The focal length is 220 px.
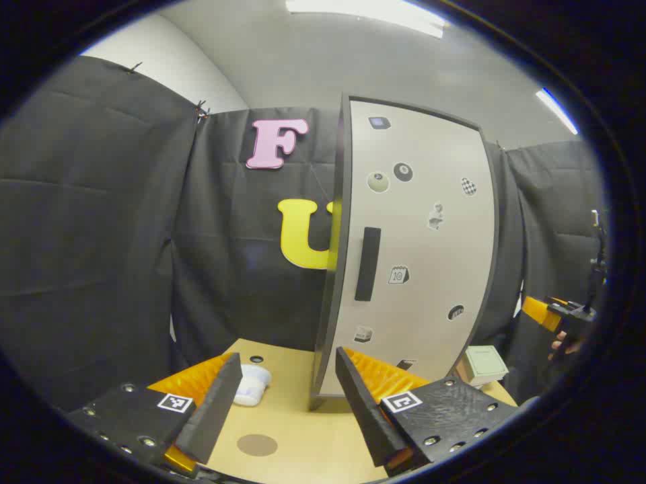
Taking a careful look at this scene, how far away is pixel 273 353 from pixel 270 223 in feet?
2.130

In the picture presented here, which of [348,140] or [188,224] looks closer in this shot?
[348,140]

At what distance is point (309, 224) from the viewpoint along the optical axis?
901mm

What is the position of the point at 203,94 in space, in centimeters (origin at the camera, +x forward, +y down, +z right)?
(113.5, -138.8, -88.9)

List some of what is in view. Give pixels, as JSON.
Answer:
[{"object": "table", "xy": [296, 430]}]

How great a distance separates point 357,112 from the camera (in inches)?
14.88

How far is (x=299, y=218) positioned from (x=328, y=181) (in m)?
0.235

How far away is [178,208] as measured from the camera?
0.845m

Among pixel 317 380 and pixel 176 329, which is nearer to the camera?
pixel 317 380

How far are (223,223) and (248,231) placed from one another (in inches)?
5.09

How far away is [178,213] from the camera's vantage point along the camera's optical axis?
0.841 m

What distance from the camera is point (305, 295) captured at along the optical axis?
88.9cm

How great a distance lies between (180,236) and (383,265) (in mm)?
889

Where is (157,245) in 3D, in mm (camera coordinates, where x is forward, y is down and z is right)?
(725, 13, -709)

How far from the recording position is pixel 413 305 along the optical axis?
0.392 meters

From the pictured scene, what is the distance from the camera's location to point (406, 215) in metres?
0.381

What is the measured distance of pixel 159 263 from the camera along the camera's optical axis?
73.8 centimetres

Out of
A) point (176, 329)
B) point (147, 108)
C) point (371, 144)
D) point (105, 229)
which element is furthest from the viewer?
point (176, 329)
